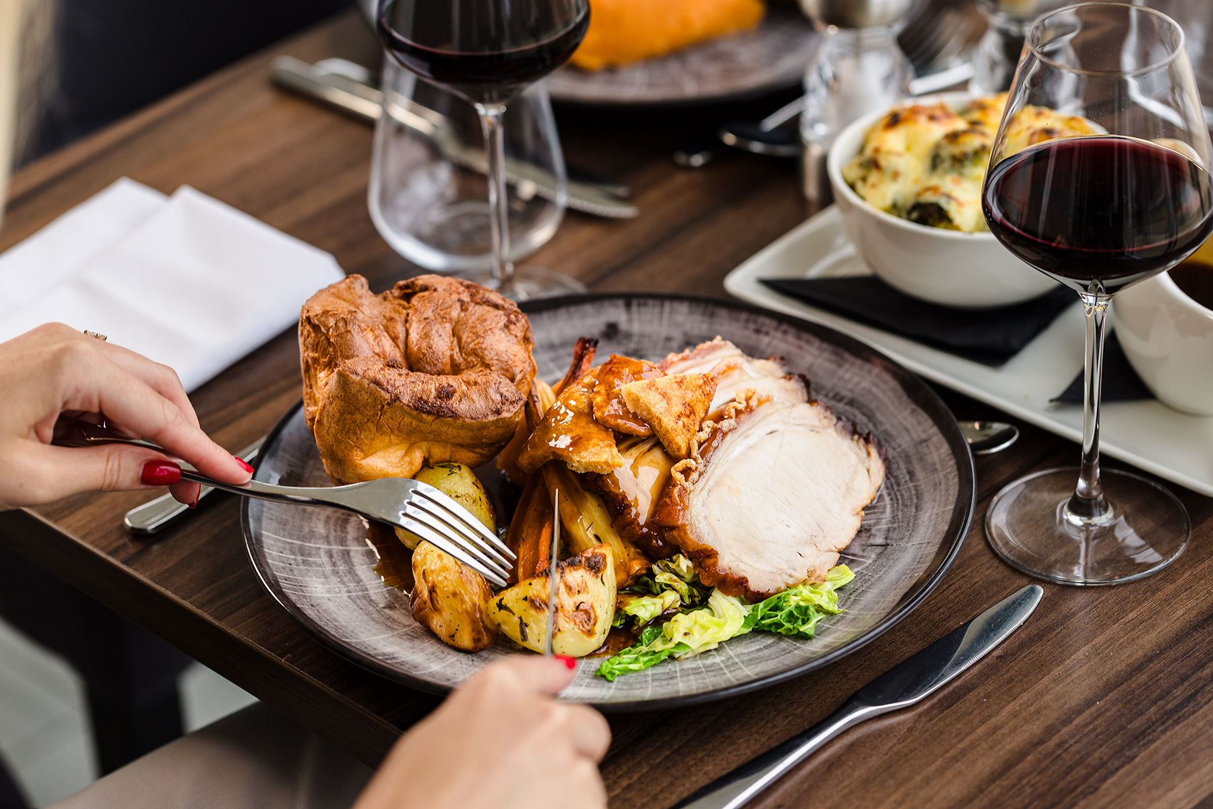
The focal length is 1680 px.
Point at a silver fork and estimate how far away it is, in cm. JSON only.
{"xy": [353, 499], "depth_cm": 60.8}
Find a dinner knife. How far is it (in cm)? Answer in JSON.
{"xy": [441, 133], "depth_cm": 88.2}
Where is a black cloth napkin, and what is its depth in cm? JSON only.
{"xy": [932, 317], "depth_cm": 75.7}
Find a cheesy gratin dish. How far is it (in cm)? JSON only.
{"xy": [946, 156], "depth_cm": 74.1}
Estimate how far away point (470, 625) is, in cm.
59.7
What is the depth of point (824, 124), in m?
0.880
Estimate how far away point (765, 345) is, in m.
0.723
